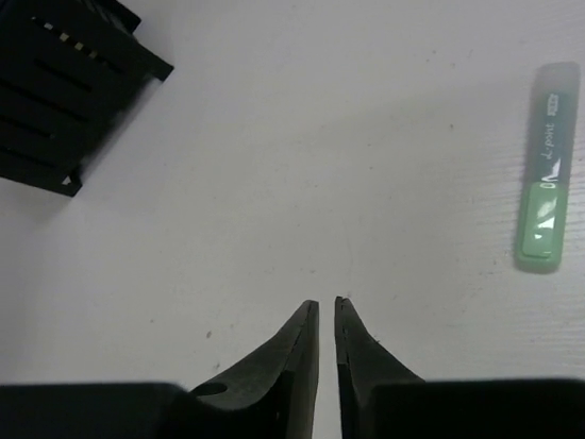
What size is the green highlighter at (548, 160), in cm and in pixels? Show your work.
Real span ≈ 12.5 cm
Edge pixels: (536, 271), (560, 63)
Apparent span = sqrt((560 - 536)^2 + (271 - 63)^2) = 209 px
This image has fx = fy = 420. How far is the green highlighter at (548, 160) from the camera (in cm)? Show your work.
Depth = focal length * real span / apparent span = 420 * 12.5 / 209 = 25.1 cm
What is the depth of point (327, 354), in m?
0.09
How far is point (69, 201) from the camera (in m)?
0.47
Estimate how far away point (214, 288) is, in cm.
34.3
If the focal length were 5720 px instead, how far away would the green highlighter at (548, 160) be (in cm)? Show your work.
Depth = focal length * real span / apparent span = 5720 * 12.5 / 209 = 342.1 cm
